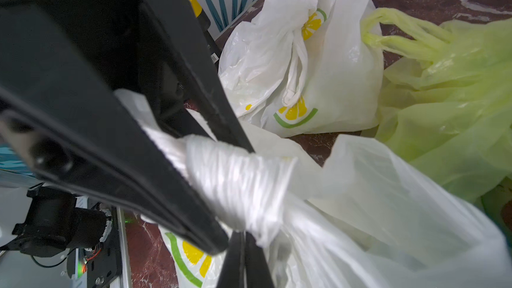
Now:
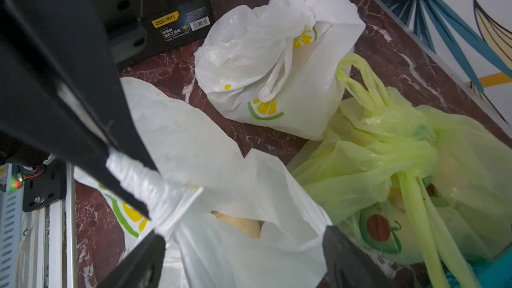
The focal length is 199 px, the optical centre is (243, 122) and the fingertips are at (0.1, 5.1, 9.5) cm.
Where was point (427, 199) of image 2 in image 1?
out of view
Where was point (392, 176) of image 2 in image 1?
out of view
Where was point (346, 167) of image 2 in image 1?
[426, 140]
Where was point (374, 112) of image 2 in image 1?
[435, 58]
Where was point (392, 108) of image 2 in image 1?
[462, 38]
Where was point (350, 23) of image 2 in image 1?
out of view
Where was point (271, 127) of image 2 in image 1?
[309, 133]
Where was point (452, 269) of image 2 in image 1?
out of view
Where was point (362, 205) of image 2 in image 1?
[479, 190]
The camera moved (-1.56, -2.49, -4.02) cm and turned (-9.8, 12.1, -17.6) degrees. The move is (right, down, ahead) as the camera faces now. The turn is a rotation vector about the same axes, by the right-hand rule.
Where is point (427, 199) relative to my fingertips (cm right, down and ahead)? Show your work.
Same point in image 1: out of view, so can't triangulate
Depth ~ 19.2 cm
Right of the camera ~ 17.8 cm
Down from the camera ~ 7.0 cm
From the fingertips = (right, down, depth) - fingertips = (17.8, 7.0, 19.2) - (0.1, 5.1, 9.5) = (17.7, 1.9, 9.7) cm
Would closing now pinch that exact spot? no
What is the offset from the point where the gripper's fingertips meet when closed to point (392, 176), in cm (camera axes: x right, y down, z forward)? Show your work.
Same point in image 1: out of view, so can't triangulate
Depth ~ 20.5 cm
Right of the camera ~ 15.4 cm
Down from the camera ~ 5.2 cm
From the fingertips = (right, down, depth) - fingertips = (15.4, 5.2, 20.5) - (0.1, 5.1, 9.5) = (15.3, 0.1, 11.0) cm
Would closing now pinch that exact spot? no
